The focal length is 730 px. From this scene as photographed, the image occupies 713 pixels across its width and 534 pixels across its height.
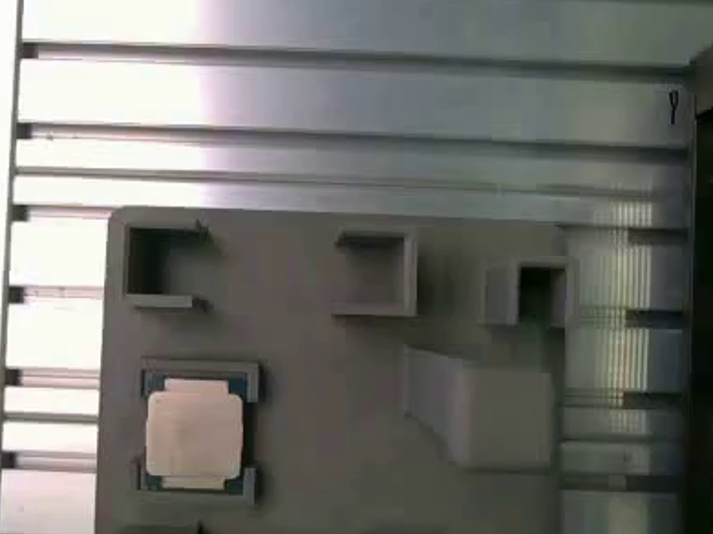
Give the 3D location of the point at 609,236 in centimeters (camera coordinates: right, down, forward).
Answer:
(12.2, -1.4, 36.5)

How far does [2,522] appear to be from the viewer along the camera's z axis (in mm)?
328

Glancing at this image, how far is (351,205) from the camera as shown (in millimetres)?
355

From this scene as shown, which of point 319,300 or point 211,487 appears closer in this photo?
point 211,487

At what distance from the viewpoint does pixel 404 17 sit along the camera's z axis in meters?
0.362

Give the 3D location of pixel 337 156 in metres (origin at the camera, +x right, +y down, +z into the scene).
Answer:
(-0.010, -0.054, 0.356)

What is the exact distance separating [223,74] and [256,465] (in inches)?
7.42

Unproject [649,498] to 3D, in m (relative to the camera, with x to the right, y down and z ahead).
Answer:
(0.141, 0.112, 0.360)

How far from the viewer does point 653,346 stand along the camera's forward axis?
364 mm

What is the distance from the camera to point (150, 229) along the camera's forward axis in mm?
310

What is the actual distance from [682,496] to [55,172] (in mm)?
338

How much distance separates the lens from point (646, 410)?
362mm

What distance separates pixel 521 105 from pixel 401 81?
6.0 centimetres

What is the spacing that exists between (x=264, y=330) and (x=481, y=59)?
0.554ft

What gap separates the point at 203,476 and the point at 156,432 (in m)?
0.029

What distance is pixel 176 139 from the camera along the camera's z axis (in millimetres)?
349

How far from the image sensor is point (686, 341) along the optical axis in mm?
354

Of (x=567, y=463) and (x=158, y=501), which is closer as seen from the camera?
(x=158, y=501)

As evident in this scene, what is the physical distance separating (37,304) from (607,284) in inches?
10.89

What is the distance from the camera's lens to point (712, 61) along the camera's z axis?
344mm
